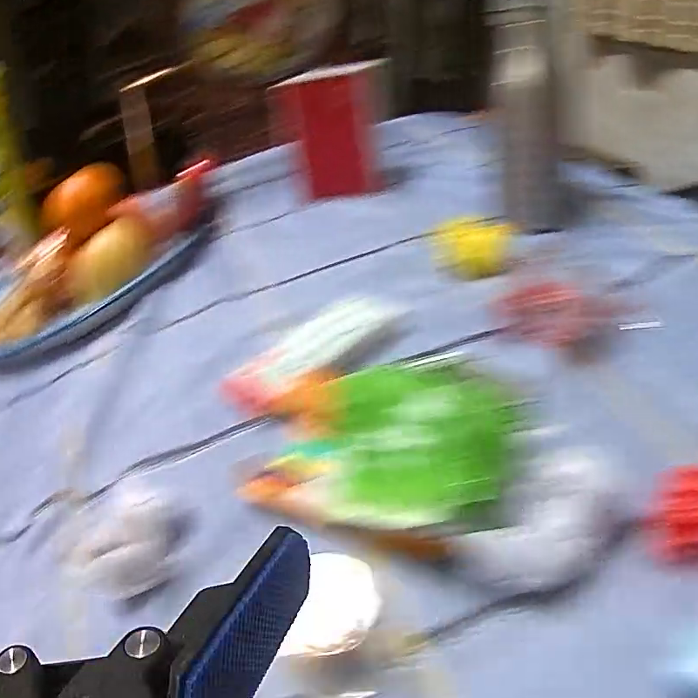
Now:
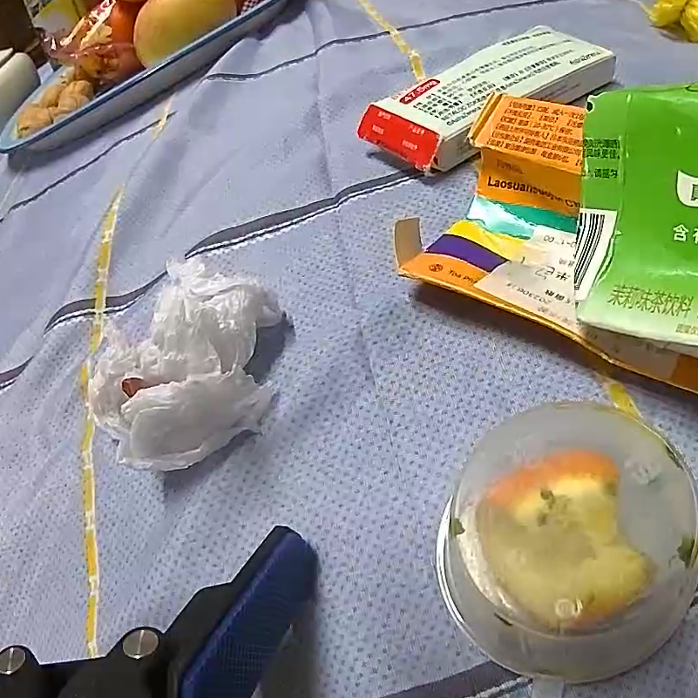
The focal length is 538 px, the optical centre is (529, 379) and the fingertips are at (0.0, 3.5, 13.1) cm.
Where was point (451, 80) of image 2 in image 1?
[291, 348]
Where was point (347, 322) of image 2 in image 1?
[223, 516]
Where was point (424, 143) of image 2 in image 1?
[266, 403]
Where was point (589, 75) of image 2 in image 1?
[372, 339]
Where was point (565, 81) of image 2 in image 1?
[358, 345]
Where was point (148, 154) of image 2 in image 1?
[96, 386]
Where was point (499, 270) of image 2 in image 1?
[298, 486]
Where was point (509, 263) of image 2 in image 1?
[305, 481]
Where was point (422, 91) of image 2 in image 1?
[273, 357]
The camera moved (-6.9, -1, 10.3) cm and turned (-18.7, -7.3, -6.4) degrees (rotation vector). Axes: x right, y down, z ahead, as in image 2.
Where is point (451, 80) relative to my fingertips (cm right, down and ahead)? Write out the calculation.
Same point in image 1: (291, 348)
Lens distortion: too large to triangulate
Estimated depth ≈ 18.4 cm
Right of the camera ≈ -3.0 cm
Down from the camera ≈ -11.6 cm
Offset = (right, down, depth) − fingertips = (-3.0, -11.6, 18.4) − (0.0, 3.5, 13.1) = (-3.0, -15.1, 5.3) cm
Is that point where the fingertips would close? no
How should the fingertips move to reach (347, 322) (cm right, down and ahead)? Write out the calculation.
Same point in image 1: (223, 516)
Lens distortion: too large to triangulate
Estimated depth ≈ 14.7 cm
Right of the camera ≈ -5.2 cm
Down from the camera ≈ -1.6 cm
Offset = (right, down, depth) − fingertips = (-5.2, -1.6, 14.7) − (0.0, 3.5, 13.1) = (-5.2, -5.1, 1.6) cm
Is that point where the fingertips would close? no
